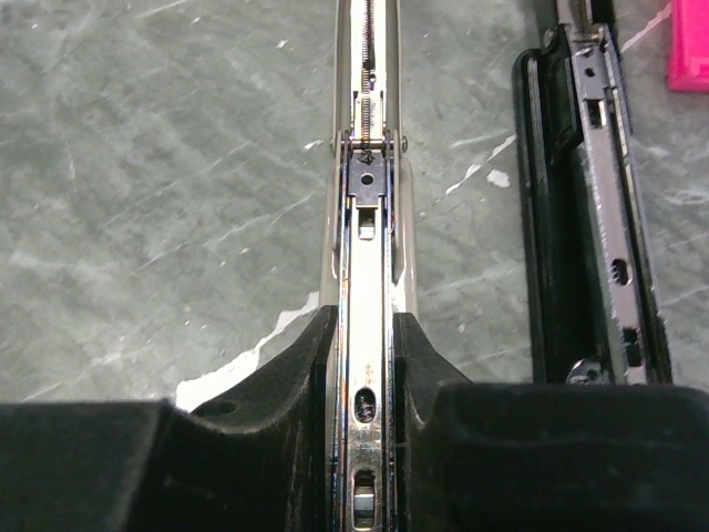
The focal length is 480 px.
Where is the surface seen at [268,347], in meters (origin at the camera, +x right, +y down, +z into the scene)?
(-0.031, 0.030, 0.178)

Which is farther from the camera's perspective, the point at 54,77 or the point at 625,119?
the point at 54,77

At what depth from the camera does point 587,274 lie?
0.154 m

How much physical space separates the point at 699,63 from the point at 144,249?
223 millimetres

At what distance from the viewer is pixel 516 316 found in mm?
174

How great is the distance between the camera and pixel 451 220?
0.599ft

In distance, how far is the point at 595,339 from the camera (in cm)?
15.8

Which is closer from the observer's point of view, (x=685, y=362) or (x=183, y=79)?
(x=685, y=362)

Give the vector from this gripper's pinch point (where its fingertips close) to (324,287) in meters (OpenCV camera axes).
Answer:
(-0.016, -0.010, 0.022)

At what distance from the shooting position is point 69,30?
0.208 m

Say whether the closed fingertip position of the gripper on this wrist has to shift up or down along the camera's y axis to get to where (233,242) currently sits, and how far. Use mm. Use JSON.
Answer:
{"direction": "up", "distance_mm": 27}

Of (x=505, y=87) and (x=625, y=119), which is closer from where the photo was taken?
(x=625, y=119)

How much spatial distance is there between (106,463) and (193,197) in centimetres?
17.0

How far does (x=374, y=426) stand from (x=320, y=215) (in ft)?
0.286

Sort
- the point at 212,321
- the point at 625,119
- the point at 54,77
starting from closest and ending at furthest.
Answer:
the point at 625,119 → the point at 212,321 → the point at 54,77

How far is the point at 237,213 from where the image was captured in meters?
0.189

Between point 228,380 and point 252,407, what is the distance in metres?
0.105

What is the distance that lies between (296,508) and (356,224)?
99 mm

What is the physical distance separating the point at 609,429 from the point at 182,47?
21.9 centimetres

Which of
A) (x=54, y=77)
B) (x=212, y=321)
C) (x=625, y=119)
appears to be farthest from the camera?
(x=54, y=77)

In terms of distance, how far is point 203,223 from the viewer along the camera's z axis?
0.189 m

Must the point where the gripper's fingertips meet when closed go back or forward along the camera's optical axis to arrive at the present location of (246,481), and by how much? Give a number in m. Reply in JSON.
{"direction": "back", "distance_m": 0.098}

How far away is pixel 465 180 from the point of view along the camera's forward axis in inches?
7.29

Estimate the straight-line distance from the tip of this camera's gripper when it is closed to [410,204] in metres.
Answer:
0.053

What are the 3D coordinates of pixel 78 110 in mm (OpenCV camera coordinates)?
(-111, -63, 201)

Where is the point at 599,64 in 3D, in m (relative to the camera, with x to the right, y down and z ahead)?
(0.086, -0.071, 0.162)

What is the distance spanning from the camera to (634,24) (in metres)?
0.193
